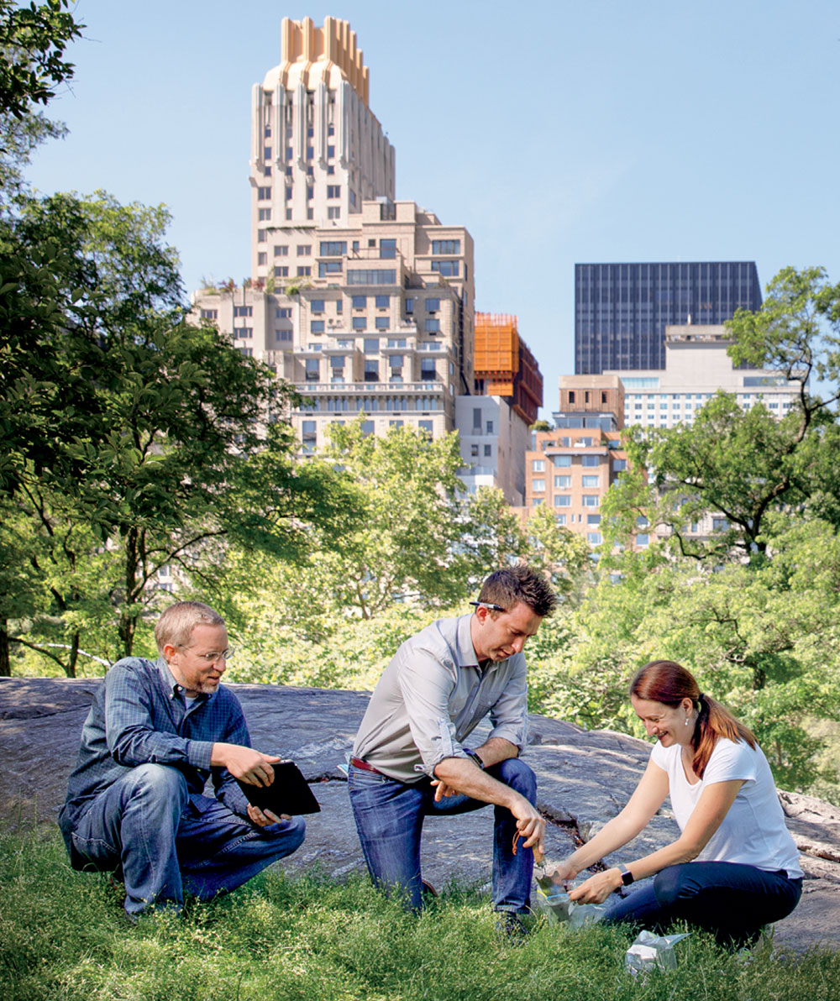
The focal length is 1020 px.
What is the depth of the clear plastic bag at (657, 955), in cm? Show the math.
Opposite edges: (626, 970), (688, 934)
True size ≈ 26.5 cm
Apparent size = √((688 - 626)² + (970 - 934)²) = 72 px
Distance = focal length × true size / apparent size = 1020 × 26.5 / 72 = 375.4 cm
